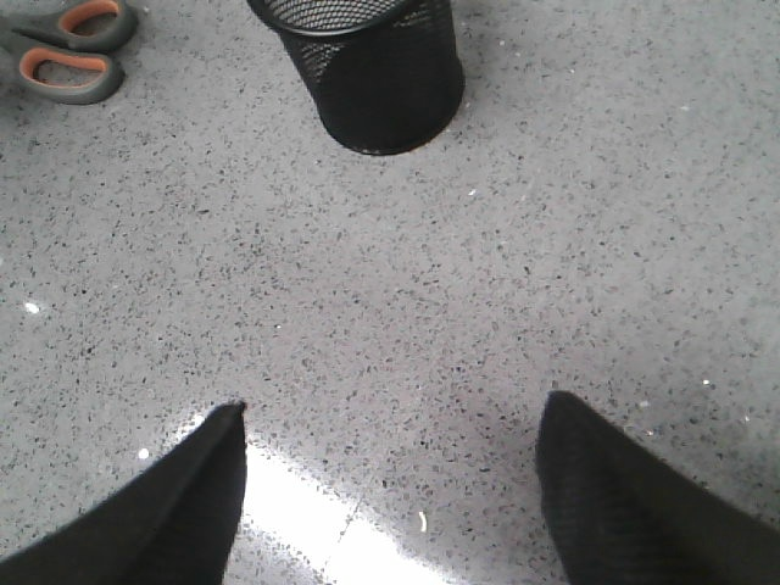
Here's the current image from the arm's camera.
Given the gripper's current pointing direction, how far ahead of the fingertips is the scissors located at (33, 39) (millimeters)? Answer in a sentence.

The approach depth from the fingertips to the scissors located at (33, 39) is about 323 mm.

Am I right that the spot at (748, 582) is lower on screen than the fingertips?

Yep.

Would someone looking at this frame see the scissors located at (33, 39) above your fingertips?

Yep.

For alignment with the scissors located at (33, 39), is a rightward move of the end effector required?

Nope

